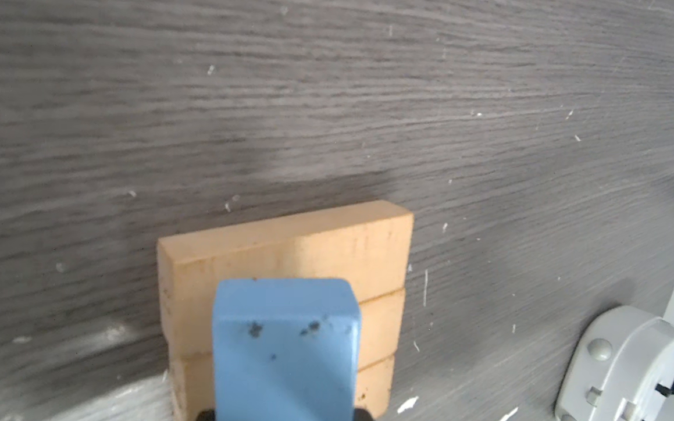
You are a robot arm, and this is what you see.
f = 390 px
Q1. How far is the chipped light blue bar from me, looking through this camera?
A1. approximately 2.9 in

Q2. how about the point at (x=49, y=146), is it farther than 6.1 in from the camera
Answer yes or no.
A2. no

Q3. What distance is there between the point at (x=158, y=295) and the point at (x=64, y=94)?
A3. approximately 1.9 in

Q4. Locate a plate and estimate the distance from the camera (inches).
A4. This image doesn't seem to have a plate in it.

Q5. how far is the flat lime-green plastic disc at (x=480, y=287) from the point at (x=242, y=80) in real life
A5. I can't spot any flat lime-green plastic disc.

